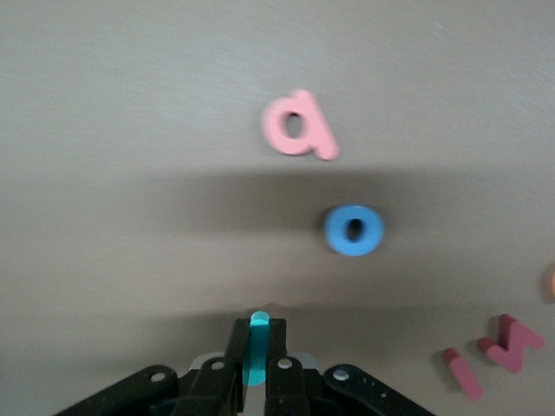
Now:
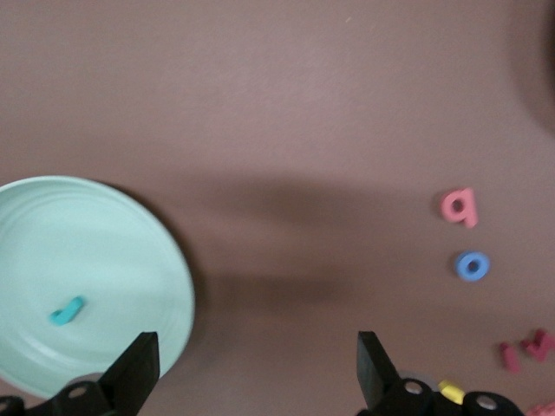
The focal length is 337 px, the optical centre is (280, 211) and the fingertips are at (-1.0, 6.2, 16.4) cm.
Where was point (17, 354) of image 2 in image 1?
out of view
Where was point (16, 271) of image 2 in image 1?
out of view
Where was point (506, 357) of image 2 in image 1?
[456, 372]
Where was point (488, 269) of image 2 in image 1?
[386, 232]
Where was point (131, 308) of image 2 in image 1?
out of view
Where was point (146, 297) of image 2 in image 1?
out of view
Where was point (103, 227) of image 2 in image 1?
out of view
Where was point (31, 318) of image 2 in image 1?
out of view
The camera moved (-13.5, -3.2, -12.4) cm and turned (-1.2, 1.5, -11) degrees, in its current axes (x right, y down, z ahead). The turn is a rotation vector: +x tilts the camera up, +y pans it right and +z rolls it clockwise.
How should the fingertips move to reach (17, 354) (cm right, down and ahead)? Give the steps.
Match in image 1: out of view, so can't triangulate
Estimated depth ≈ 29.2 cm
Right of the camera ≈ -23.0 cm
Down from the camera ≈ 12.5 cm
Offset = (right, down, depth) - fingertips = (-23.0, 12.5, 29.2) - (-1.0, 6.2, 16.4) = (-22.0, 6.3, 12.8) cm
If I closed now, would that point be between the fingertips? no
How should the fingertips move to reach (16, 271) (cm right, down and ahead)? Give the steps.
Match in image 1: out of view, so can't triangulate
Estimated depth ≈ 28.6 cm
Right of the camera ≈ -22.7 cm
Down from the camera ≈ 5.1 cm
Offset = (right, down, depth) - fingertips = (-22.7, 5.1, 28.6) - (-1.0, 6.2, 16.4) = (-21.7, -1.1, 12.2) cm
If I closed now, would that point be between the fingertips? no
